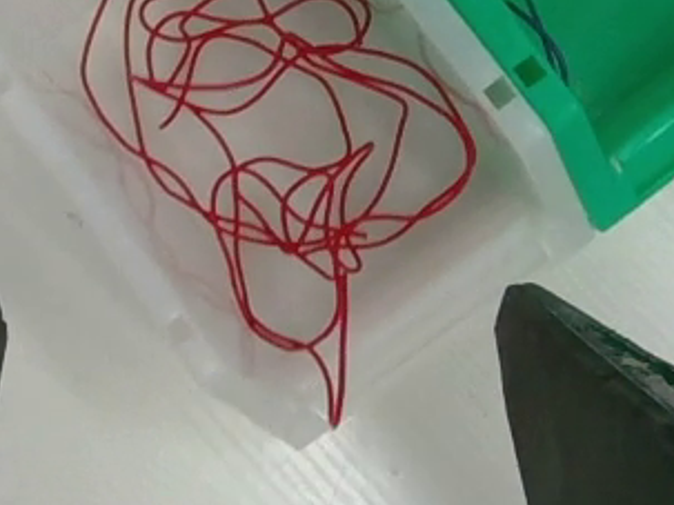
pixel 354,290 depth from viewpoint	34.6 cm
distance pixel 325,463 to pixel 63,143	15.5 cm
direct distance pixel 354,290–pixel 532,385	21.3 cm
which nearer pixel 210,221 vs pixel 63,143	pixel 63,143
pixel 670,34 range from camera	33.4 cm
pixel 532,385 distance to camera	13.4 cm
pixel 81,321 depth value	35.3 cm
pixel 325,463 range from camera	35.5 cm
